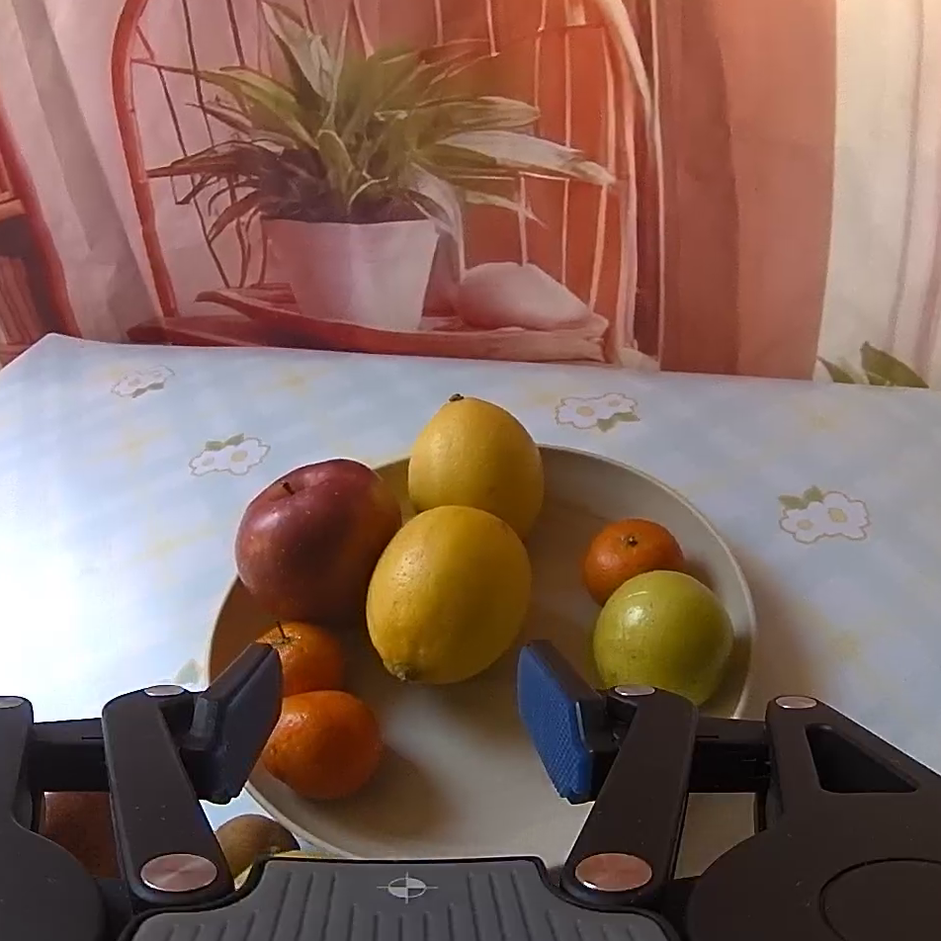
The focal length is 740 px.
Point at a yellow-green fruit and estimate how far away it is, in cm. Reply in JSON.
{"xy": [451, 584], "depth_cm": 22.1}
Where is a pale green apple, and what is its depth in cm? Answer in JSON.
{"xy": [665, 633], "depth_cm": 20.2}
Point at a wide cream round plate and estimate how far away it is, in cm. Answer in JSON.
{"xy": [462, 785], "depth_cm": 22.3}
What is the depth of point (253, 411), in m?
0.437
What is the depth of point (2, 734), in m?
0.075
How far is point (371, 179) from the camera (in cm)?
46.8
